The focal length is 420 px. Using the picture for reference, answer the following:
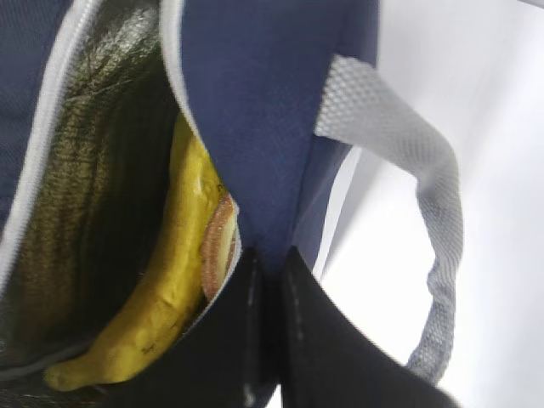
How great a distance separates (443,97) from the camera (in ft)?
1.22

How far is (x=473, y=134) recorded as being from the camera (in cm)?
36.2

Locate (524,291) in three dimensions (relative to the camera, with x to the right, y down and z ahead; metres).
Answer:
(0.201, 0.084, 0.339)

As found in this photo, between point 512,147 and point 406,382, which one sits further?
point 512,147

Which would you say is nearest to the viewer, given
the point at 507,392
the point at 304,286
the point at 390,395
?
the point at 390,395

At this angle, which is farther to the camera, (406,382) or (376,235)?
(376,235)

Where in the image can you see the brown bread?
[219, 247]

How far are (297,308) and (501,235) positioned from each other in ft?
1.05

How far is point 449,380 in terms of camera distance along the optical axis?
34.5 centimetres

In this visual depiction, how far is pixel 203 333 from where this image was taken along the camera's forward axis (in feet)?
0.25

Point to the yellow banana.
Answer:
(162, 289)

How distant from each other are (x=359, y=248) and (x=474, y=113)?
0.505ft

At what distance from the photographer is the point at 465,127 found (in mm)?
365

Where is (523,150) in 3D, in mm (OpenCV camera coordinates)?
(208, -32, 352)

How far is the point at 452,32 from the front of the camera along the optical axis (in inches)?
14.88

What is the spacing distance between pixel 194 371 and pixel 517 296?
351 mm

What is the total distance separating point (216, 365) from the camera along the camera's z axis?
65 mm

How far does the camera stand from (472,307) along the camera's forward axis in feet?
1.14

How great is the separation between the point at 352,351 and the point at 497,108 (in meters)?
0.35
